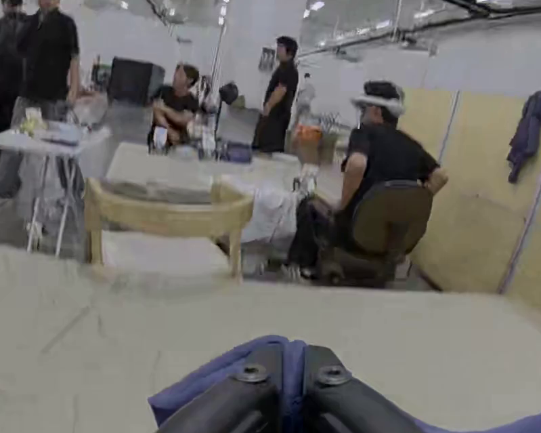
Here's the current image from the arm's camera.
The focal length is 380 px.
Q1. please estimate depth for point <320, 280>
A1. approx. 223.1 centimeters

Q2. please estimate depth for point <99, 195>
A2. approx. 106.4 centimeters

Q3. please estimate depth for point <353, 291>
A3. approx. 128.1 centimeters

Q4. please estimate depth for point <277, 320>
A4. approx. 103.9 centimeters

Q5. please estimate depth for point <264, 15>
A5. approx. 620.5 centimeters

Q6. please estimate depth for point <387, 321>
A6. approx. 111.7 centimeters

